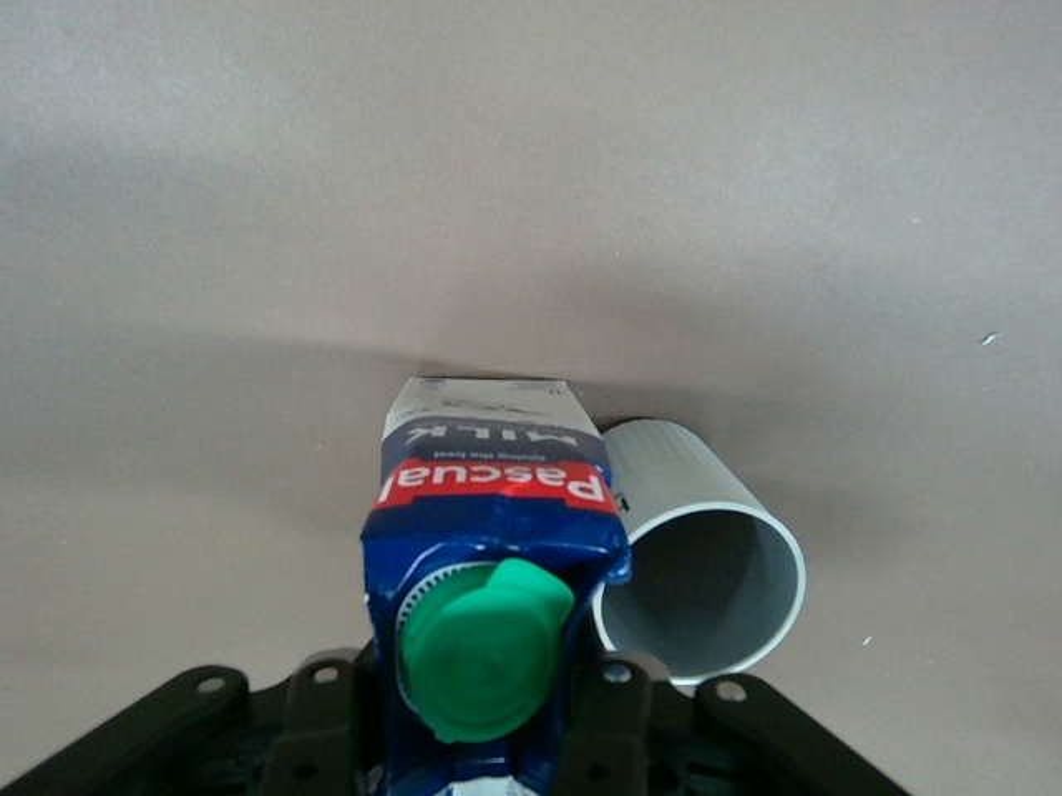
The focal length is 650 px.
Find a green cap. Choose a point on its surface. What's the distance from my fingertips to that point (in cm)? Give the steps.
Where the fingertips would meet: pixel (495, 648), depth ≈ 16.4 cm
Green cap: pixel (482, 650), depth ≈ 11.4 cm
Forward = object depth − fingertip depth = 11.4 − 16.4 = -5.0 cm
Right of the fingertips ≈ 0.1 cm
Down from the fingertips ≈ -1.8 cm
Total distance = √(forward² + right² + down²) = √((-5.0)² + 0.1² + (-1.8)²) = 5.3 cm
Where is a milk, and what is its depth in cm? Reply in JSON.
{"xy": [490, 548], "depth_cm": 11.8}
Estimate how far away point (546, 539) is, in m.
0.121
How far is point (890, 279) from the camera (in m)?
0.302
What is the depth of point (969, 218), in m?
0.296
